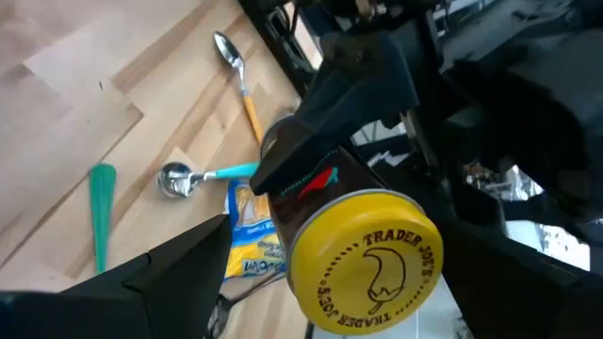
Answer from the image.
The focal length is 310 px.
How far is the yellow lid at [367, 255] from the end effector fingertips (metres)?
About 0.026m.
